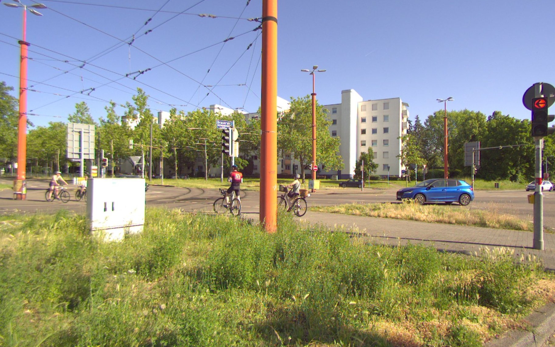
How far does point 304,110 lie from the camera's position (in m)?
57.4

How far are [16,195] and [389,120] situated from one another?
6692cm

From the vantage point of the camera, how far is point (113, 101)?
5123 cm

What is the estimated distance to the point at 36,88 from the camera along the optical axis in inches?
825

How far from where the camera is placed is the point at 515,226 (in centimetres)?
900

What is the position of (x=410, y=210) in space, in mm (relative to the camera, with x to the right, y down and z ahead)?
(5268, 1411, 11738)

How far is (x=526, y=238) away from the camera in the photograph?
7301 millimetres

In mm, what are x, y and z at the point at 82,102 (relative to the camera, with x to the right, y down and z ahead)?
(-36172, -12679, 56776)

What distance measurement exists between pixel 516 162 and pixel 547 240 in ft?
216

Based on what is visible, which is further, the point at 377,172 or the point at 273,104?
the point at 377,172

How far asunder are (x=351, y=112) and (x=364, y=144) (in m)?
8.17

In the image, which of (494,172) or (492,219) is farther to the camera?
(494,172)

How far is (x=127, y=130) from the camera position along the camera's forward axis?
149ft

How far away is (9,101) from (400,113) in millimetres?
82660

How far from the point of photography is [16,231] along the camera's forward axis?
7.46 m

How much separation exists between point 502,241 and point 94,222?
923cm

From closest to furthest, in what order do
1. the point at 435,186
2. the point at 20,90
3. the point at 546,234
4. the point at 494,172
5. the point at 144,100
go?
1. the point at 546,234
2. the point at 435,186
3. the point at 20,90
4. the point at 144,100
5. the point at 494,172

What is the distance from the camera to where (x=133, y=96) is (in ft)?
149

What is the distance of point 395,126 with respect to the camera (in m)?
68.9

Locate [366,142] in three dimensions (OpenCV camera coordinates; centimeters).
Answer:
(2150, -721, 7214)

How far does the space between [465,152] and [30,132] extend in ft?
293

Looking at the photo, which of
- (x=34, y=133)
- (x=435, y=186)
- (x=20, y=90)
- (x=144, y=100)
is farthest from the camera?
(x=34, y=133)

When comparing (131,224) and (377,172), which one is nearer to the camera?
(131,224)
